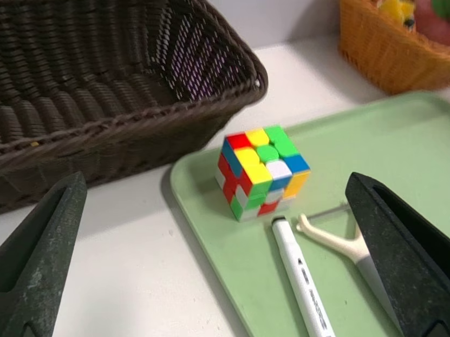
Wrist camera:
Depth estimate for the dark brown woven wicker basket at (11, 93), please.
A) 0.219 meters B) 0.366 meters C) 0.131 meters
B
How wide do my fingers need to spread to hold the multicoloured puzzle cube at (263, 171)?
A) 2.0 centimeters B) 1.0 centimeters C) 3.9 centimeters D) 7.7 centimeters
D
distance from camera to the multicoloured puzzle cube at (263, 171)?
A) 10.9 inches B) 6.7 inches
A
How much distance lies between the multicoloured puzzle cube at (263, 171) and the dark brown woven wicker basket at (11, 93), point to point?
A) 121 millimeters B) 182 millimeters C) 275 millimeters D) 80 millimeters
C
